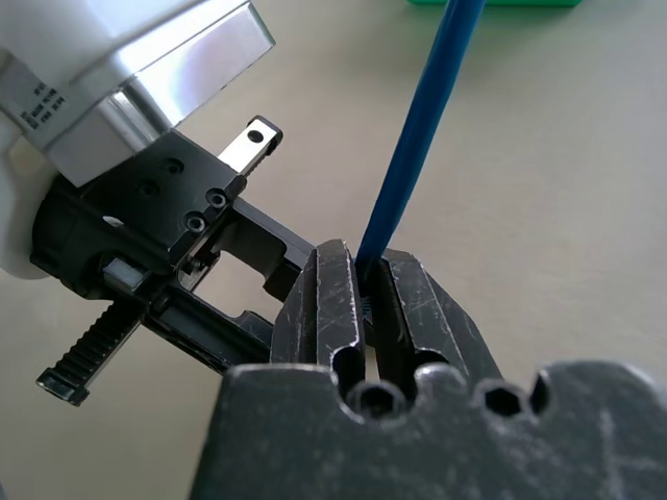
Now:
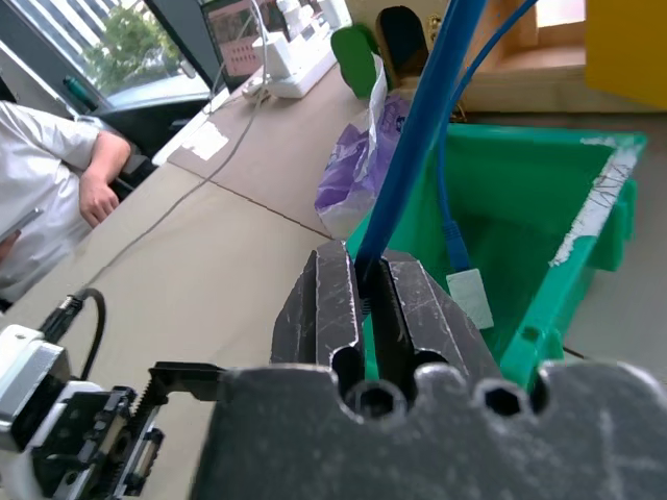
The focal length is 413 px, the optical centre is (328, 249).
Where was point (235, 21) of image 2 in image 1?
out of view
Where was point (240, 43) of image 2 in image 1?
out of view
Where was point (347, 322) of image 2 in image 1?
on the gripper
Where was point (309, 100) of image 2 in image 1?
out of view
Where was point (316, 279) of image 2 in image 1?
on the gripper
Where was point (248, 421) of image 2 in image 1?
on the gripper
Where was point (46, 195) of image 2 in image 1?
out of view
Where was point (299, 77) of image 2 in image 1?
out of view
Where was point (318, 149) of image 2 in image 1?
out of view
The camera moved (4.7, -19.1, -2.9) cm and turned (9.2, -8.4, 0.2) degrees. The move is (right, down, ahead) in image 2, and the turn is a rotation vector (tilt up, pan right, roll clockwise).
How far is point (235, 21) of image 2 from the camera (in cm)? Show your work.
In image 1: out of view, so can't triangulate
Depth ≈ 80.0 cm
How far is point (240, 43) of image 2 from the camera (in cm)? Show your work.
In image 1: out of view, so can't triangulate
Depth ≈ 82.2 cm
